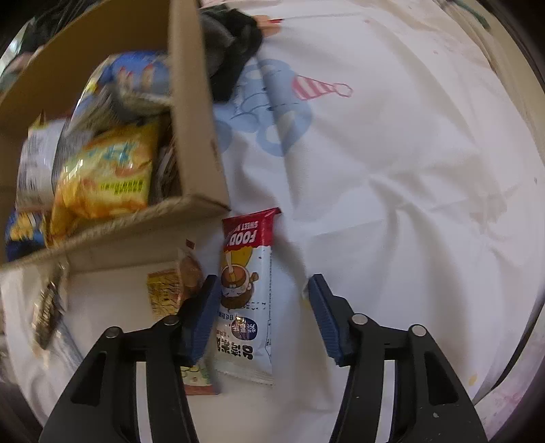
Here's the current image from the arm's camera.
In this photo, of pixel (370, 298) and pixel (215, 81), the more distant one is pixel (215, 81).
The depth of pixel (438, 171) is 11.6 centimeters.
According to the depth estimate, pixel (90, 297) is 12.5 centimeters from the camera.
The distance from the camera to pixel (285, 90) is 14.7 centimeters.
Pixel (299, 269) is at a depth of 11.6 centimeters.
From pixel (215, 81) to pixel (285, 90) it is 6.2 centimeters.
